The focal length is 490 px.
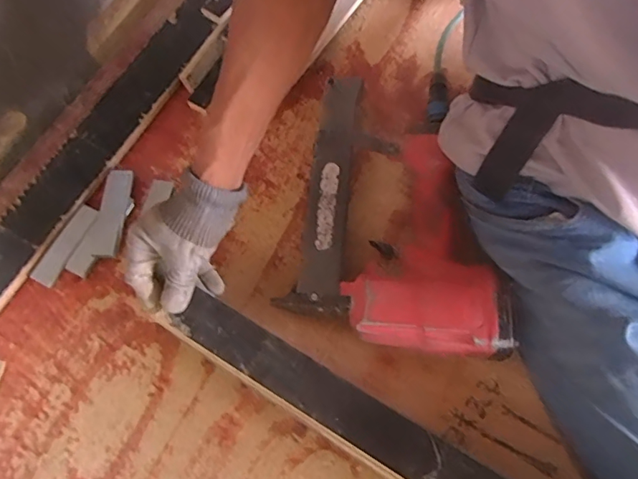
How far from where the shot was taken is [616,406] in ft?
1.414

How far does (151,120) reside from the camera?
2.135 feet

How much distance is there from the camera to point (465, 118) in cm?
45.8

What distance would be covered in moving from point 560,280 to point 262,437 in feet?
1.072

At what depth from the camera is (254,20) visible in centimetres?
39.8

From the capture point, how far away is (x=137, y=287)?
1.579 feet

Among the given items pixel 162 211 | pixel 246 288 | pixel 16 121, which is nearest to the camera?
pixel 162 211

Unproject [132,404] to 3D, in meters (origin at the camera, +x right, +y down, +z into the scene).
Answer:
(-0.196, 0.173, 0.517)

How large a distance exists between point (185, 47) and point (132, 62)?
0.251 feet

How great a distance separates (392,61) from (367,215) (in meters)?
0.238

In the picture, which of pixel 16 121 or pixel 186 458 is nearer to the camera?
pixel 186 458

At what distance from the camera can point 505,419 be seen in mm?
502

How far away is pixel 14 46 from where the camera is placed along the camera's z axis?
1.949 feet

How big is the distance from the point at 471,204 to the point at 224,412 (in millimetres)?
333

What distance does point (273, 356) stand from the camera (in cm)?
46.7

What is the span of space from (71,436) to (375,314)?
338mm

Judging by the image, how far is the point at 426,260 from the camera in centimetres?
50.4

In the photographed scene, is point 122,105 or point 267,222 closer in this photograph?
point 267,222

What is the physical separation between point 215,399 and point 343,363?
141 mm

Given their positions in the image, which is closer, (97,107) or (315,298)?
(315,298)

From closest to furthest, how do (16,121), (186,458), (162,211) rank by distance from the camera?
(162,211), (186,458), (16,121)

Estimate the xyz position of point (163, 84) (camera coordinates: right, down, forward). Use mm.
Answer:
(-209, -209, 661)

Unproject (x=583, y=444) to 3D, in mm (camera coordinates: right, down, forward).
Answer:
(264, 204, 490)
